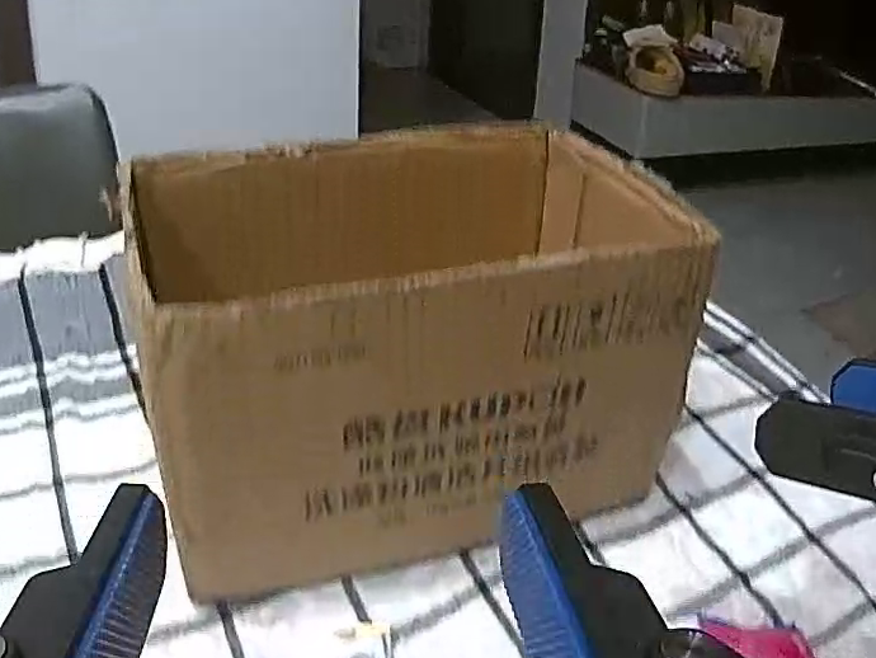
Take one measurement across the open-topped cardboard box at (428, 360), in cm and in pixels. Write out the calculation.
Physical size ≈ 20.9 cm
Edge pixels: (406, 131), (448, 554)
Apparent size = √((448 - 406)² + (554 - 131)²) = 425 px
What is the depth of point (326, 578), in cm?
33.1
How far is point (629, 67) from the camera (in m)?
2.18
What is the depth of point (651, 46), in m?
2.15
